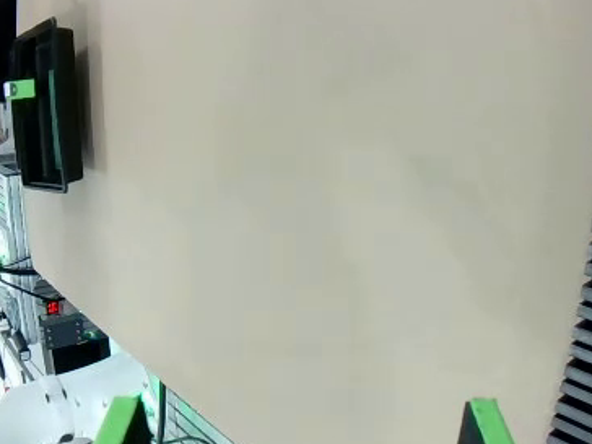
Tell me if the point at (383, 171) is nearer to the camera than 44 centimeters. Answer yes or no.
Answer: Yes.
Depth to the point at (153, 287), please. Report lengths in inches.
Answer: 21.3 inches.
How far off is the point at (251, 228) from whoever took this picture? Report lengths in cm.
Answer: 39.7 centimeters.
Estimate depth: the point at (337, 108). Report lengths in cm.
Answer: 31.6 centimeters.
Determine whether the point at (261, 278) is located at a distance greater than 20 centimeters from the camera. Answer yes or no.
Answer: Yes.
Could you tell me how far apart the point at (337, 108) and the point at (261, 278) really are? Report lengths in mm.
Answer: 138 millimeters.
